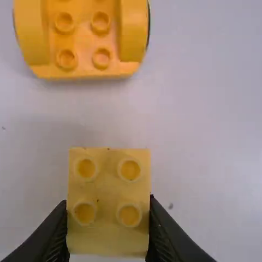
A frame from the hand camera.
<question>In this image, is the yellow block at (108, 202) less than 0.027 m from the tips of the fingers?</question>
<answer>Yes.</answer>
